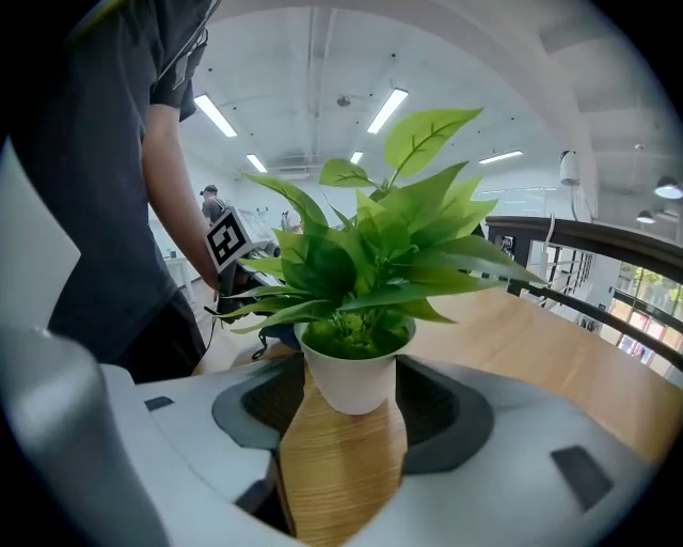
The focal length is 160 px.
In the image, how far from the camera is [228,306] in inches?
8.62

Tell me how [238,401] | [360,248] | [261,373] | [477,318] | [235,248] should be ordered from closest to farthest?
[238,401] → [261,373] → [360,248] → [235,248] → [477,318]

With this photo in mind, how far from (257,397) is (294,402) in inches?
1.62

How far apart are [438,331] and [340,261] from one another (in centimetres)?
27.7

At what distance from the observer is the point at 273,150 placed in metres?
3.550

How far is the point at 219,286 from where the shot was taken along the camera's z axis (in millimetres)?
201

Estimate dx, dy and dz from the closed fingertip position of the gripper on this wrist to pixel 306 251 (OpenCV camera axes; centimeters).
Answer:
(-2.1, -7.1, 1.0)

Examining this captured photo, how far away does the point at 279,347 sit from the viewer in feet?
0.931

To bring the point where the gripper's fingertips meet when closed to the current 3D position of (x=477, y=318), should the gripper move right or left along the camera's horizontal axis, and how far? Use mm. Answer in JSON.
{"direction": "right", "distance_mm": 315}

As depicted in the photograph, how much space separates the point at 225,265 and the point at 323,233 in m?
0.169

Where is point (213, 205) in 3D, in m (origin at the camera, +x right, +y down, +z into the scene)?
(-1.651, -0.885, 1.617)

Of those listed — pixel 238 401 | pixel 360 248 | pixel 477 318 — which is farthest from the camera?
pixel 477 318

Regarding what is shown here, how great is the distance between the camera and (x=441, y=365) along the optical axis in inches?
3.04

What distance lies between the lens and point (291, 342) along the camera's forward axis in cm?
23.8

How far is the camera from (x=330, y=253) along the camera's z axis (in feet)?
0.375

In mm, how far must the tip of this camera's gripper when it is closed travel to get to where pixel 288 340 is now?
157

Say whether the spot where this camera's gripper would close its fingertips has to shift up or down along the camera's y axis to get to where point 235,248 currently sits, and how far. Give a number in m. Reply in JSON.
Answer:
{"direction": "up", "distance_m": 0.089}

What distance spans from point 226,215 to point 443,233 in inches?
10.22

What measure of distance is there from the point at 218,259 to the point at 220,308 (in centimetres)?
8.4

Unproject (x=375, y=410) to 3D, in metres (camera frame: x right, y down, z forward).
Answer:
(0.035, 0.157, 0.154)

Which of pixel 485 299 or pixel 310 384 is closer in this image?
pixel 310 384

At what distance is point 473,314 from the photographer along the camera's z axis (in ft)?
1.071

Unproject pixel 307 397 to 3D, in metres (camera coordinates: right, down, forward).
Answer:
(-0.047, 0.156, 0.175)

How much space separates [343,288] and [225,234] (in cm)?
19.1

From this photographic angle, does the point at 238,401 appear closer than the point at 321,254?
Yes

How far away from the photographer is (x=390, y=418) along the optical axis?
0.467 feet

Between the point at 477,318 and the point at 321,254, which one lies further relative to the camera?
the point at 477,318
